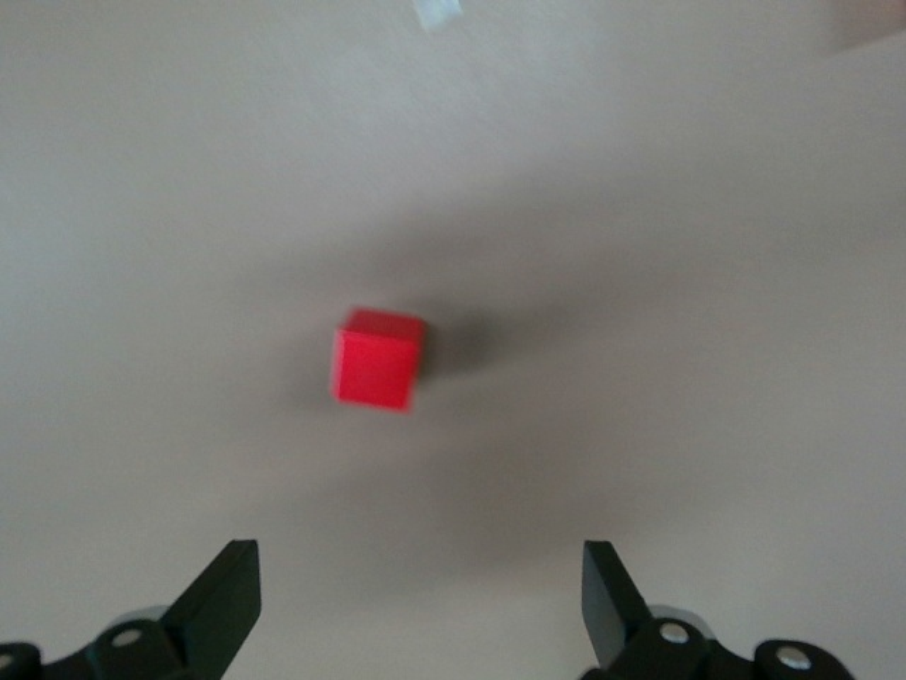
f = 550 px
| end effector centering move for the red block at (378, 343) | left by 3.8 cm / up by 4.9 cm |
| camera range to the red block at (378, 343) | 33.4 cm |
